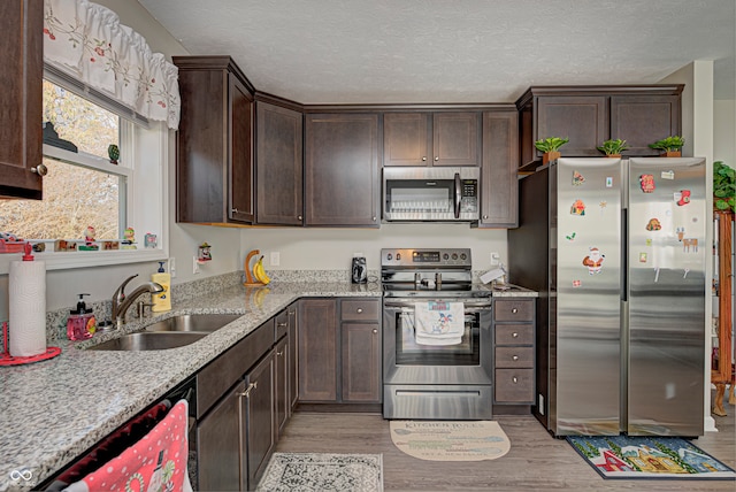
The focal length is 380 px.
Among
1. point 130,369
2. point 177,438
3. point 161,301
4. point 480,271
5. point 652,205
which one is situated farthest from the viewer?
point 480,271

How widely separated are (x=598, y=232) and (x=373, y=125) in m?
1.82

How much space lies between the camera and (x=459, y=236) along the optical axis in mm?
3375

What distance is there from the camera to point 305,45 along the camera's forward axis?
228cm

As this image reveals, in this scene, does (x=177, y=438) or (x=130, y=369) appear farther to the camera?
(x=130, y=369)

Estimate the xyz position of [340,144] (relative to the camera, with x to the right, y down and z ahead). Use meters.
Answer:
(-0.22, -0.84, 3.11)

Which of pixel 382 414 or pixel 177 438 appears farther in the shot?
pixel 382 414

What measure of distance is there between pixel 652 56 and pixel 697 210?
1.03 meters

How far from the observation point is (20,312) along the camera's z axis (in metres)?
1.19

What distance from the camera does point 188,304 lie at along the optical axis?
7.38 feet

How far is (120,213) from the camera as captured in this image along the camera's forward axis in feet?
6.69

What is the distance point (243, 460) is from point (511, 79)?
286 centimetres

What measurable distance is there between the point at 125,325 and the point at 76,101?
103 cm

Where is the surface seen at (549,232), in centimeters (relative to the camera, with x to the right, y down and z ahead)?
(121, -9, 253)

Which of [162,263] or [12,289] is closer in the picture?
[12,289]

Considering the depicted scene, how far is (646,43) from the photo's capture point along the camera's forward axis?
2.26 m

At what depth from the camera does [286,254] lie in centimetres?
346

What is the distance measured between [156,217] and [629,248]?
2.88m

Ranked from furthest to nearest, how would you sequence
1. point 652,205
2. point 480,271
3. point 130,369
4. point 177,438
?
point 480,271, point 652,205, point 130,369, point 177,438

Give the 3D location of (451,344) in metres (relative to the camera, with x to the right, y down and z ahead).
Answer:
(0.60, 0.71, 2.74)

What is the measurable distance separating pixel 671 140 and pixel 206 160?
310 centimetres

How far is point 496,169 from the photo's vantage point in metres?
3.07

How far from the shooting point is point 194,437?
124 cm
